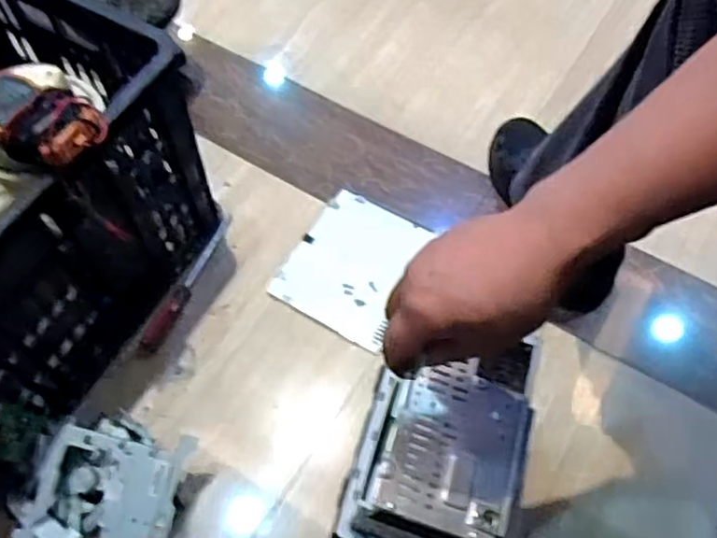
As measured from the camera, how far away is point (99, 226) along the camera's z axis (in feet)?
2.070

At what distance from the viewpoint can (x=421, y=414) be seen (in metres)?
0.535

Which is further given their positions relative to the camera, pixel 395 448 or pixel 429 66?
pixel 429 66

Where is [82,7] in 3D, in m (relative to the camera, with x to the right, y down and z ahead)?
(-0.261, -0.248, 0.633)

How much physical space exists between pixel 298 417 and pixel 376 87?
1.628 feet

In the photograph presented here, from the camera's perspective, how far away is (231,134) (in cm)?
93.1

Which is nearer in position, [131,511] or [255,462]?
[131,511]

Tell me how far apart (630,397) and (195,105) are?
687 millimetres

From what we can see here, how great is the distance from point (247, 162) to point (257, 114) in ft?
0.273

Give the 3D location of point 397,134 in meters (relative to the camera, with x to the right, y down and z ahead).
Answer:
(0.054, -0.187, 0.933)

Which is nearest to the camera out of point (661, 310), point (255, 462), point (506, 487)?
point (506, 487)

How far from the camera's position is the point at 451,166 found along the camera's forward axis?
0.899 metres

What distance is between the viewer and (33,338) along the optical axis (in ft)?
2.090

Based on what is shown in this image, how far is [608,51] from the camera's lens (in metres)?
1.009

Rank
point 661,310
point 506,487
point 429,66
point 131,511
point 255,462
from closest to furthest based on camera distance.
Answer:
point 506,487 → point 131,511 → point 255,462 → point 661,310 → point 429,66

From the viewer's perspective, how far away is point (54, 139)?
1.723 ft

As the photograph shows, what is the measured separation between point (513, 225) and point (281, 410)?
45.0 centimetres

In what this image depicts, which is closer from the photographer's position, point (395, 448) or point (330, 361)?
point (395, 448)

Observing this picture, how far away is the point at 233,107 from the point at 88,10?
32.6 centimetres

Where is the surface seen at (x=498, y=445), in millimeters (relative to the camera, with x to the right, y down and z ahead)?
(110, 140, 530)

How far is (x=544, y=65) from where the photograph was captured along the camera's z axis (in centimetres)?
101.1

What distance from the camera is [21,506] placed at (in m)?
0.661

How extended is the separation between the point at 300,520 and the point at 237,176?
44.7 cm
